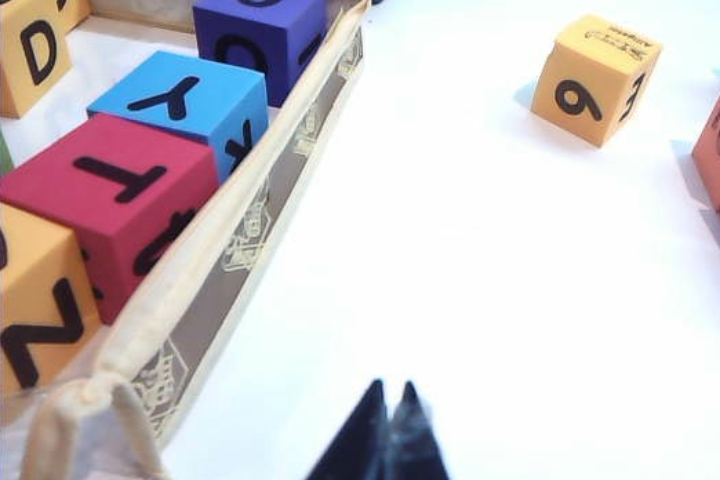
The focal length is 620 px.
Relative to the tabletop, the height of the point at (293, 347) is 0.0 centimetres.
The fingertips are 11.5 centimetres off the tabletop.
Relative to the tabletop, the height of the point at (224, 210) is 4.8 centimetres.
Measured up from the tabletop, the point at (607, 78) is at 4.2 centimetres.
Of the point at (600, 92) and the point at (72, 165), the point at (600, 92) is lower.
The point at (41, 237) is 5.2 centimetres above the tabletop.
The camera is 20.4 centimetres above the tabletop.
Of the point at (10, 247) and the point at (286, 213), the point at (10, 247) is higher.
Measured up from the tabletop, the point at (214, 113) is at 5.2 centimetres.
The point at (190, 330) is 2.4 centimetres above the tabletop.
